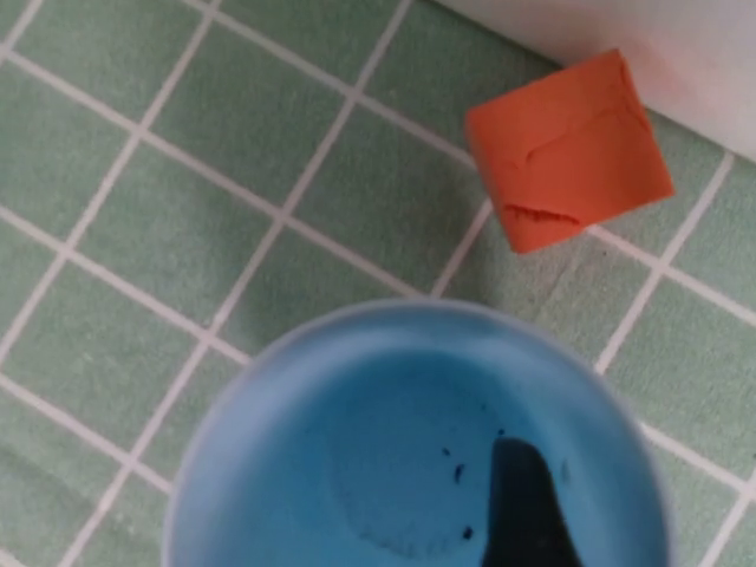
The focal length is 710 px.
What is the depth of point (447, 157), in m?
0.22
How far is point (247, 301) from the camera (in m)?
0.22
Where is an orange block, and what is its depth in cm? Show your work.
Location: (565, 150)
Endpoints: (486, 185), (648, 121)
Span in the image = sqrt((648 - 486)^2 + (185 - 121)^2) = 174 px
Real span: about 4.4 cm
Distance from the camera = focal length * real span / span in the image = 710 * 4.4 / 174 = 18.0 cm
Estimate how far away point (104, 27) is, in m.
0.23
